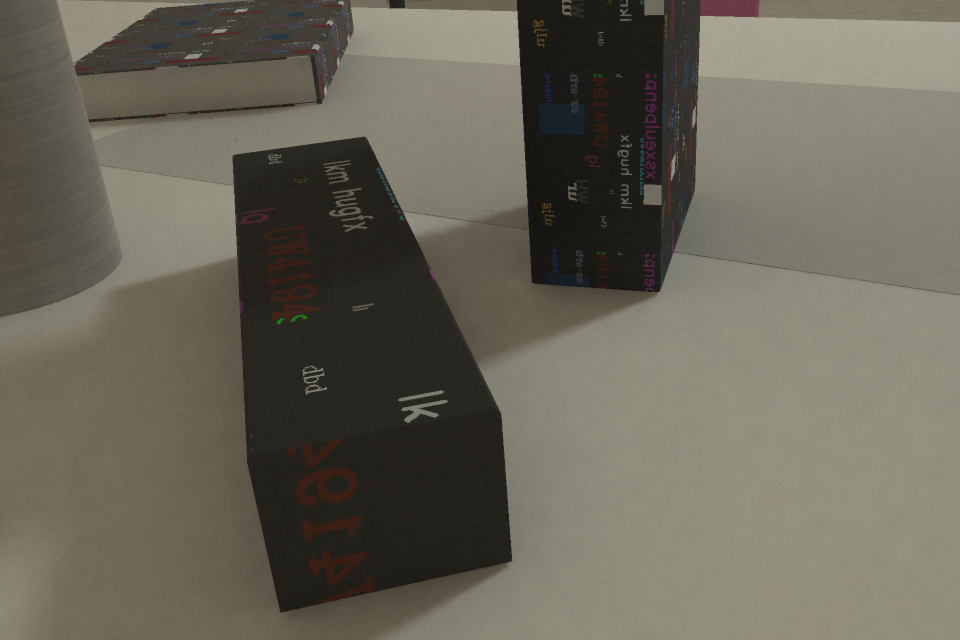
Prompt: What's the camera depth reading for the book near (217,59) (millimetres)?
Response: 518 mm.

Prompt: distance from camera to the box near (357,386) (millimetres)?
Response: 190 mm.

Prompt: Is pixel (619,146) more distant from the camera than 600 mm? Yes or no?
Response: No.

Prompt: distance camera pixel (501,503)
I need it in millimetres.
Response: 188 mm.

Prompt: Find the distance between pixel (369,0) and the camera. I need it in millimetres.
Response: 3748 mm.

Prompt: Determine the distance from the box near (357,386) to pixel (619,146). I need it in millimetres.
Response: 125 mm.

Prompt: How much farther from the viewer is pixel (357,220) than pixel (740,525) (millimetres)?
Response: 67 mm.

Prompt: the camera and pixel (315,136) more than 1000 mm apart? Yes or no?
Response: No.

